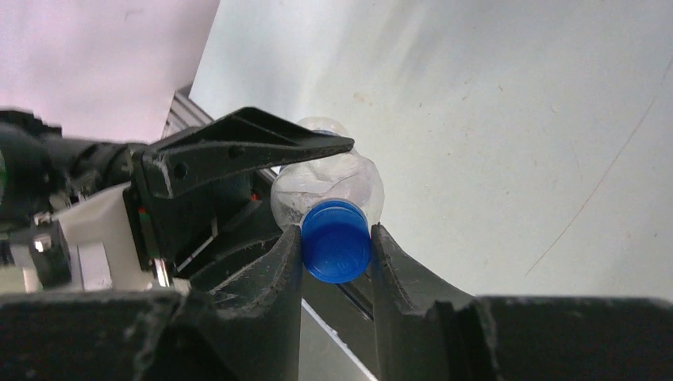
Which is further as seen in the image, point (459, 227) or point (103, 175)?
point (459, 227)

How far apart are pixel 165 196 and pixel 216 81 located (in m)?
0.550

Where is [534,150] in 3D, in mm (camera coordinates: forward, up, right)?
(333, 40, 191)

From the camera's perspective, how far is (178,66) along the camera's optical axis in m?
0.703

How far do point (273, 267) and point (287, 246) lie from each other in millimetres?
19

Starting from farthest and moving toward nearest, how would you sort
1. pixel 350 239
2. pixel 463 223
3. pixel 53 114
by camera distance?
pixel 53 114, pixel 463 223, pixel 350 239

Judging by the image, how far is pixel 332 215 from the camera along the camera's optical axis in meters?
0.137

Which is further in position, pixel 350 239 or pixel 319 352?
pixel 319 352

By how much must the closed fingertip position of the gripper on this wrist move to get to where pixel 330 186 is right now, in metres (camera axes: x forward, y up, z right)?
(0.043, 0.020, -0.004)

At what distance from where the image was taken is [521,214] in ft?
1.113

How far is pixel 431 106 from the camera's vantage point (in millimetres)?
396

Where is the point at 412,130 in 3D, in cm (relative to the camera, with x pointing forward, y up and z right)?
(41.0, 7.2, 8.7)

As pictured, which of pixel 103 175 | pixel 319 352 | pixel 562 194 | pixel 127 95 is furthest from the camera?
pixel 127 95

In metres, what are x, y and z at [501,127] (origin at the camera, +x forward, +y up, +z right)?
(0.351, 0.066, 0.168)

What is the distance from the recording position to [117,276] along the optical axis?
159mm

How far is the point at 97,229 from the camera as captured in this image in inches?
5.81

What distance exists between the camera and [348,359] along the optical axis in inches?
17.93

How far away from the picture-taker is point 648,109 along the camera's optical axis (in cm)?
28.3

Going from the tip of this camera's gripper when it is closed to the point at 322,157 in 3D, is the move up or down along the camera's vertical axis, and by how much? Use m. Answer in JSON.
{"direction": "up", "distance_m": 0.039}

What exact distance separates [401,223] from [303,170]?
9.53 inches

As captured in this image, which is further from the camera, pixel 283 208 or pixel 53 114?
pixel 53 114

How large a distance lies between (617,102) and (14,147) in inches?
16.92

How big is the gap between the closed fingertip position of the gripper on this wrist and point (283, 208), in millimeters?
61

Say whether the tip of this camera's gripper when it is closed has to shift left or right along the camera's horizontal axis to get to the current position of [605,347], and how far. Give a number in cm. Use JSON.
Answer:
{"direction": "right", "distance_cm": 2.5}

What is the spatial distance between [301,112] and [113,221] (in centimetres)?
38.7

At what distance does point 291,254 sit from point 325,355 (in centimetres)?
42.3

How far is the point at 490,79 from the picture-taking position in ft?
1.173
